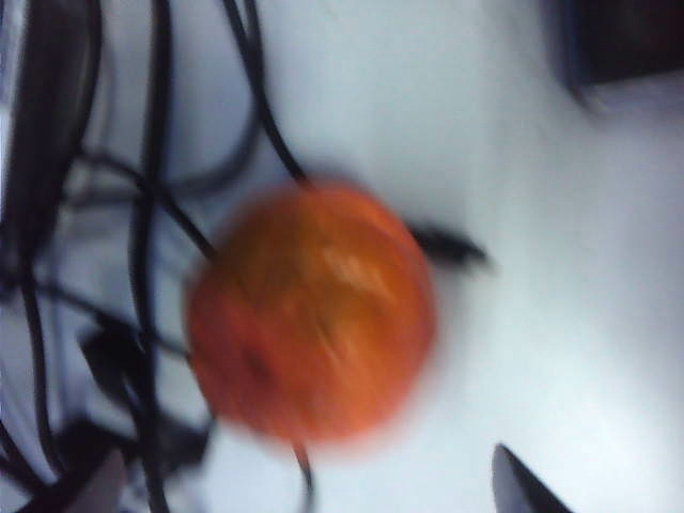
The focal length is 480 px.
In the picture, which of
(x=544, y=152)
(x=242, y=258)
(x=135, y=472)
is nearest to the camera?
(x=242, y=258)

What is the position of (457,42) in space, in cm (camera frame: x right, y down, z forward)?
(3.7, -7.4, 16.8)

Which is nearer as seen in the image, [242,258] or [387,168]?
[242,258]

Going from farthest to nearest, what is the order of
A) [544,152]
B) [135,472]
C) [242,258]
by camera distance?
1. [135,472]
2. [544,152]
3. [242,258]

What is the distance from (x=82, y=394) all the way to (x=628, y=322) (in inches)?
8.70

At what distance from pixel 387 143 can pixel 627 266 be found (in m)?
0.09

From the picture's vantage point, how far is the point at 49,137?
18.9cm

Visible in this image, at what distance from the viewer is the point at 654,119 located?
158 millimetres

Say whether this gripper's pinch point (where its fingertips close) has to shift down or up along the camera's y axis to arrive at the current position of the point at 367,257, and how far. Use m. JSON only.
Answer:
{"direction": "up", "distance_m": 0.038}

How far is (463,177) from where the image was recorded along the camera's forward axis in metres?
0.17

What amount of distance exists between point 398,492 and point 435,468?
1.8cm

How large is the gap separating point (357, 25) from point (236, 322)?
11.8cm

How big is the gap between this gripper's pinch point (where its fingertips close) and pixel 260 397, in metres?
0.03

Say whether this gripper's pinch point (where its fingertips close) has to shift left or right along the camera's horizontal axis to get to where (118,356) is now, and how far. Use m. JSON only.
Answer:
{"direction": "left", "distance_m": 0.081}

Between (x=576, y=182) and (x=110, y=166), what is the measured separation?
17.7cm

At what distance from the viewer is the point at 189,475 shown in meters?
0.21

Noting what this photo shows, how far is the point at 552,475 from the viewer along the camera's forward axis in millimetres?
178

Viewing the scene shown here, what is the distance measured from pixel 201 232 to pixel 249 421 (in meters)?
0.10

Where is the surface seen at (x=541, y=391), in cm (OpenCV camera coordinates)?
(6.8, 4.8, 17.5)

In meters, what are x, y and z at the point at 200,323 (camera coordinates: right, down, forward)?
(-0.038, 0.017, 0.124)

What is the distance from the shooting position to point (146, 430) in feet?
0.64

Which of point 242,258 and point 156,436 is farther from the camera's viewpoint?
point 156,436

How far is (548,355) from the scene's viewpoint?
0.17 meters

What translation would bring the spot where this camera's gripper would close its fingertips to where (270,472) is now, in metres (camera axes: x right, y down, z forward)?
(-0.024, 0.052, 0.108)

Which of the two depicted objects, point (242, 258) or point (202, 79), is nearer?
point (242, 258)

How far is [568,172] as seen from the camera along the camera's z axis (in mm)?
165

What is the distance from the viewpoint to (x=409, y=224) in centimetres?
17.9
